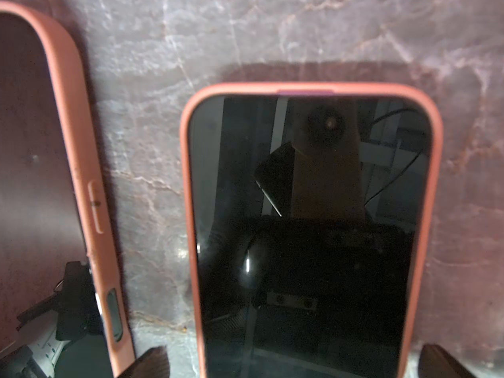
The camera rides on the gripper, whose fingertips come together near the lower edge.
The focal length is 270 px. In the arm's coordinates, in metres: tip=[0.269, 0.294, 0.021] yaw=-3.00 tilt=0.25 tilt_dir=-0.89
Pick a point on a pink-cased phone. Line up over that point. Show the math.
Pink-cased phone: pixel (309, 246)
Spot straight below the gripper: (293, 350)
Gap right in the picture ≈ 0.006 m
Gap up in the picture ≈ 0.040 m
Picture right, in the arm's axes = (cos(yaw), sin(yaw)) = (cos(-3.00), sin(-3.00)) = (-0.990, -0.141)
Picture up, in the arm's axes = (-sin(yaw), cos(yaw)) = (0.141, -0.990)
Move = gap right × picture right + gap up × picture up = 0.006 × (-0.990, -0.141) + 0.040 × (0.141, -0.990) = (0.000, -0.040) m
Goal = tip + move = (0.269, 0.294) + (0.000, -0.040) = (0.269, 0.254) m
Distance to move = √(0.000² + (-0.040)²) = 0.040 m
Lined up before the move (within 0.02 m)? 0.040 ≥ 0.02, so no
